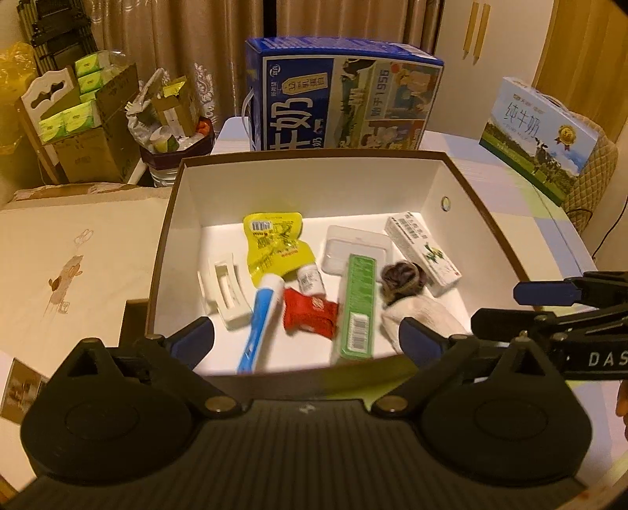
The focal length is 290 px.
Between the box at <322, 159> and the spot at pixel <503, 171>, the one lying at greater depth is the spot at pixel <503, 171>.
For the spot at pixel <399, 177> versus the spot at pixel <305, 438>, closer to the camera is the spot at pixel <305, 438>.
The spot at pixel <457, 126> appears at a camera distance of 103.6 centimetres.
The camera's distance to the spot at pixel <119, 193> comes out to 86.6 centimetres.
